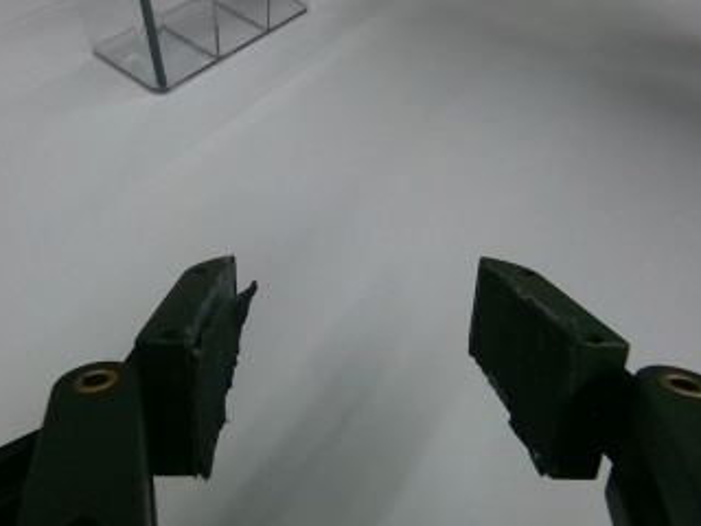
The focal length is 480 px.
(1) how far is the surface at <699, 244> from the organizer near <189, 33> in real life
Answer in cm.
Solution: 27
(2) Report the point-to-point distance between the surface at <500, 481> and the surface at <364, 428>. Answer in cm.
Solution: 5
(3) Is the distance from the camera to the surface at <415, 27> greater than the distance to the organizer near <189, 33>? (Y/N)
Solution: Y
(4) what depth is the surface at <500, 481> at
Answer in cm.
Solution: 16
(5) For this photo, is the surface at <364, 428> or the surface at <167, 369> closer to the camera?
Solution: surface at <167, 369>
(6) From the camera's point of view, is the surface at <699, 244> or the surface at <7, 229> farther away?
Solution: surface at <699, 244>
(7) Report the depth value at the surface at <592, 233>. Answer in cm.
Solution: 23
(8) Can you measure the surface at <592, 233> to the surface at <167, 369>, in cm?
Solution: 22
